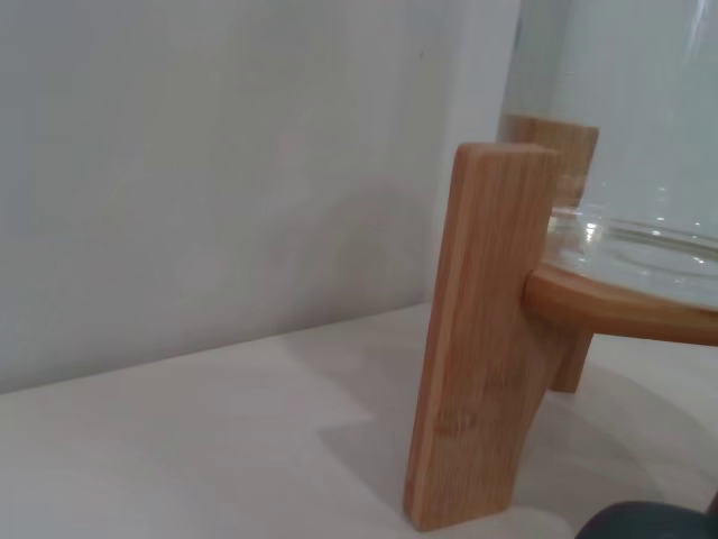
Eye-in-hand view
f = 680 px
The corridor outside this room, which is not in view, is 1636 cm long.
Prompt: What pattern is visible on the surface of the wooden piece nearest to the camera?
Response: It displays a fine, streaked wood grain running along its length.

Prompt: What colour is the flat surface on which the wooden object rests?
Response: The flat surface is white or off-white.

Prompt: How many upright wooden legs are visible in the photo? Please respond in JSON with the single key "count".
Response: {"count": 2}

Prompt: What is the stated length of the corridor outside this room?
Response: The corridor is stated to be 1636 cm long.

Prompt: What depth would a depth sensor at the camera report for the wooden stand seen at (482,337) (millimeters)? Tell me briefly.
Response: The depth at the wooden stand seen at (482,337) is 233mm.

